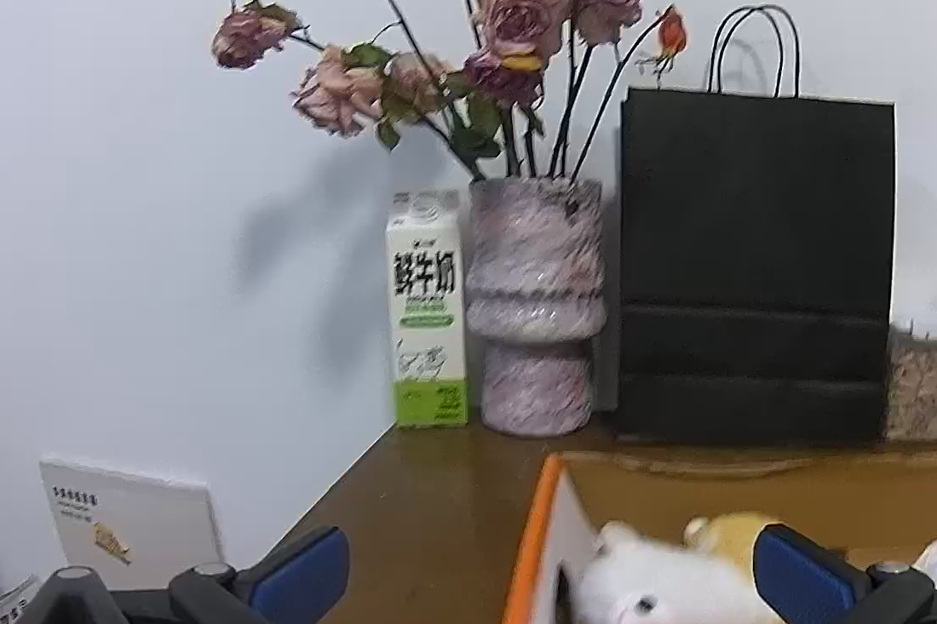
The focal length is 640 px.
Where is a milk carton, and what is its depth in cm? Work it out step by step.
Location: (422, 227)
Opposite edges: (421, 192), (431, 426)
Size in pixels = sqrt((431 - 421)**2 + (426 - 192)**2) = 234 px
Real size ~ 23.4 cm
Distance from the camera = focal length * real size / size in pixels = 640 * 23.4 / 234 = 64.0 cm
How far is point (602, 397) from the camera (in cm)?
65.8
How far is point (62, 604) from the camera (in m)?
0.071
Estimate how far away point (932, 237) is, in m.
0.615
